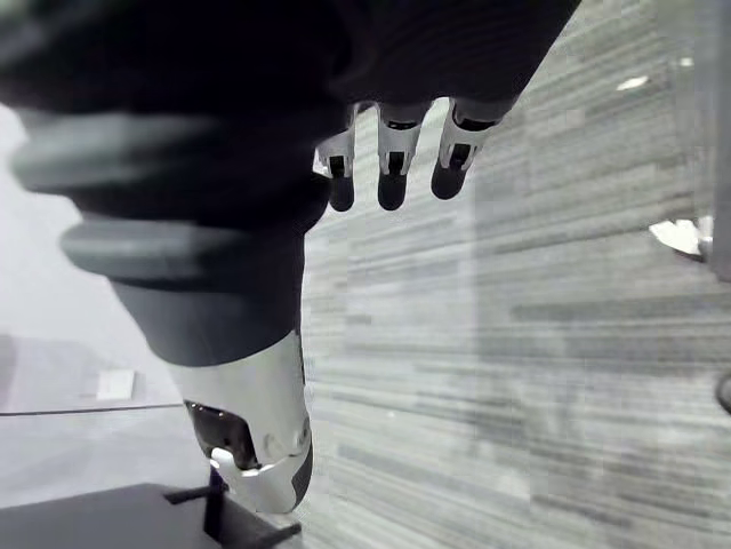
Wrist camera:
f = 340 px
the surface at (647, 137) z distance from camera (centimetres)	51.4
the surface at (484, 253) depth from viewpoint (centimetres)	65.9
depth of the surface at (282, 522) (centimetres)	91.4
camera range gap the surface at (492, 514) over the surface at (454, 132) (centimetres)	43.5
